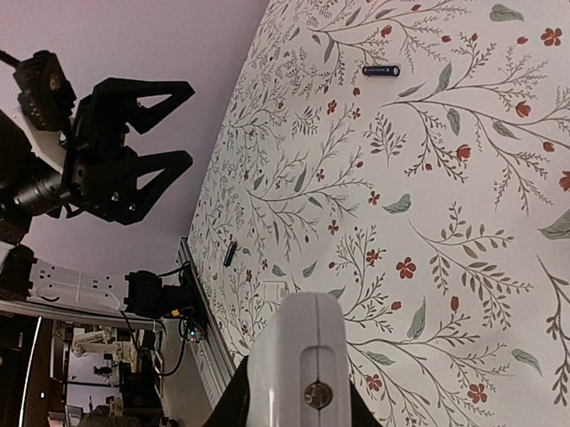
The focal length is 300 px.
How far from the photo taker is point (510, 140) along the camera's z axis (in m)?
0.15

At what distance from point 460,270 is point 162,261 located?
763 mm

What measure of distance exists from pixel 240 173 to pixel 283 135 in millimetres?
132

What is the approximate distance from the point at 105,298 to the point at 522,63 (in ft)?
2.11

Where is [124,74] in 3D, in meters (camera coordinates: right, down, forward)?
(-0.361, -0.308, 0.564)

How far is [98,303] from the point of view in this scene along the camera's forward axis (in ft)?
1.53

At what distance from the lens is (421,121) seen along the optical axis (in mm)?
218

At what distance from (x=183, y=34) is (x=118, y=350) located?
1.38 m

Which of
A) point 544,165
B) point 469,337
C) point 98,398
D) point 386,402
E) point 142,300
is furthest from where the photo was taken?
point 98,398

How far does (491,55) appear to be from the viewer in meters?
0.17

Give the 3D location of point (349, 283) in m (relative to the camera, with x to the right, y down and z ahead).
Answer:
(0.055, 0.062, 0.257)

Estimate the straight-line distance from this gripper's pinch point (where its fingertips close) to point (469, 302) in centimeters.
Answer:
13.4

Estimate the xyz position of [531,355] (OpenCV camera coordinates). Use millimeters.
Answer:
(138, 81, 120)

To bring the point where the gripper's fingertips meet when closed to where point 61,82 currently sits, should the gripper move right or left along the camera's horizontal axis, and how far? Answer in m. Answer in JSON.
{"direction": "left", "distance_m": 0.159}

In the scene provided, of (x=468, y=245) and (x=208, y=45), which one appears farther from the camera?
(x=208, y=45)

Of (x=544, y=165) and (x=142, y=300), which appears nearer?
(x=544, y=165)

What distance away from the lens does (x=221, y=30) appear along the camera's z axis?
0.62 m

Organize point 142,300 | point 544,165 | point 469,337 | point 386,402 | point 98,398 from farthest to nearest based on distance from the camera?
point 98,398 > point 142,300 > point 386,402 > point 469,337 > point 544,165

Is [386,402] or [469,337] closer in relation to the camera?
[469,337]

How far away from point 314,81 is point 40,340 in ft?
14.64

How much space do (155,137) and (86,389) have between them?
12.825 feet

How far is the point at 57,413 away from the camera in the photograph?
2249 millimetres

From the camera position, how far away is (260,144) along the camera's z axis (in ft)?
1.52

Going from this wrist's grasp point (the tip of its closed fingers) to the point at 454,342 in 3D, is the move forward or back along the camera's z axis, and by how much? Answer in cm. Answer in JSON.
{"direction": "forward", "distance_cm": 7.1}

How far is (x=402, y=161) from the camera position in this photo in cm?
23.1

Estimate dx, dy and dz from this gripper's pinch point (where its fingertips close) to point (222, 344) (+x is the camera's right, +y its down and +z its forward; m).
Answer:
(-0.107, 0.165, 0.369)

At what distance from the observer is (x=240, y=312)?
42.2 centimetres
